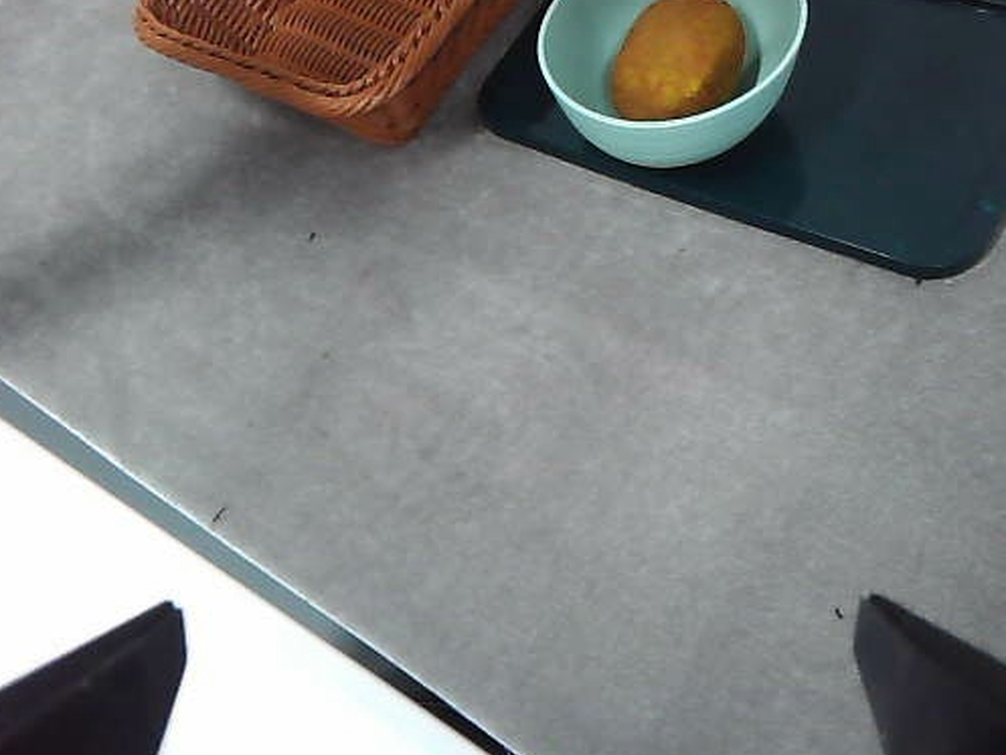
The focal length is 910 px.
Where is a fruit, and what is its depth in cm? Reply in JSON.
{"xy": [677, 67], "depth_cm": 41.6}
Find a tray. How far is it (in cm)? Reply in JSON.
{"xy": [897, 148], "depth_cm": 41.9}
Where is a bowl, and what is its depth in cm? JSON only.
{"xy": [592, 15], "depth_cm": 44.8}
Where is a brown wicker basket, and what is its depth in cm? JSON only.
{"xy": [349, 25], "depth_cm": 53.8}
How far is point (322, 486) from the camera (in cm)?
41.6
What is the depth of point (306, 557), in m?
0.402
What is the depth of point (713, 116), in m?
0.386
